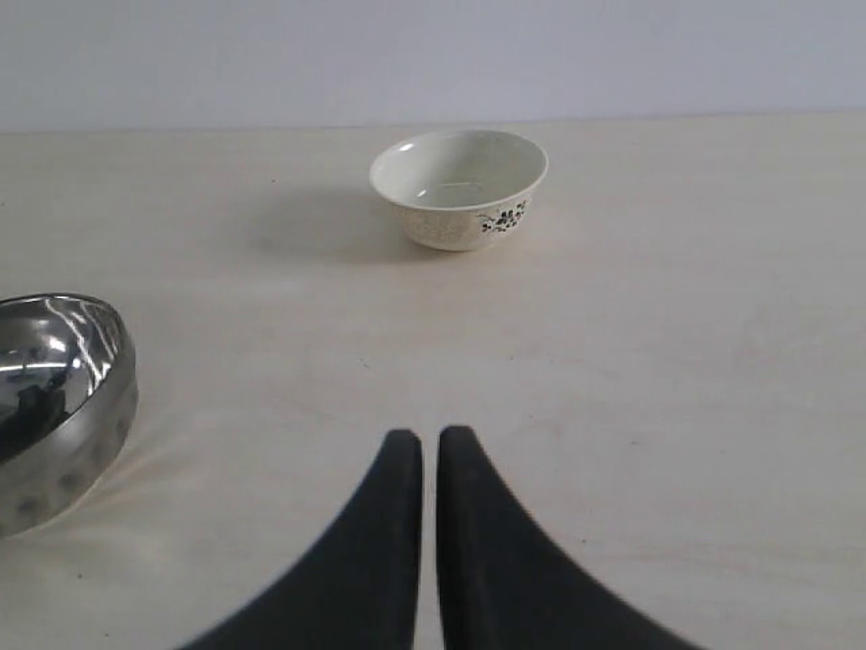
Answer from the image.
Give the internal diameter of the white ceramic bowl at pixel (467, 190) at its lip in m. 0.11 meters.
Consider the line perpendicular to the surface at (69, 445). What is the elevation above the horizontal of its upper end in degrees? 5 deg.
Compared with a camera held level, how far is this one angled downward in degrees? 39 deg.
